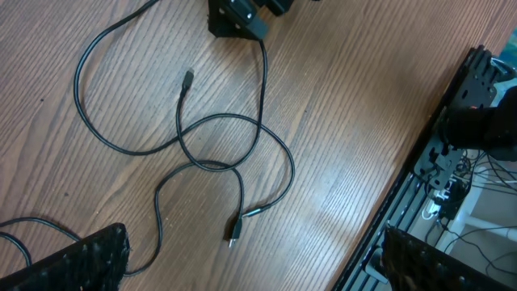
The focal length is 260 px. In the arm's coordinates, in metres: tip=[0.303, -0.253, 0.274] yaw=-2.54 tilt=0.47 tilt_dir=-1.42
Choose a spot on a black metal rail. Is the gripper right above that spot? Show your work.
Black metal rail: pixel (403, 201)
Spot straight below the gripper: (215, 162)
Offset right in the image: about 0.302 m
Offset up in the image: about -0.067 m
Image right, in the arm's axes = (cos(yaw), sin(yaw)) = (cos(-2.54), sin(-2.54)) = (-0.824, -0.566)
Image up, in the arm's axes = (-sin(yaw), cos(yaw)) = (0.566, -0.824)
Move = offset right * image right + offset up * image up = 0.302 * (-0.824, -0.566) + (-0.067) * (0.566, -0.824) = (-0.287, -0.116) m
New position = tip + move = (0.303, -0.253) + (-0.287, -0.116) = (0.016, -0.369) m
Distance to move = sqrt((-0.287)^2 + (-0.116)^2) = 0.310 m
Lined up (within 0.02 m)? 0.310 >= 0.02, so no
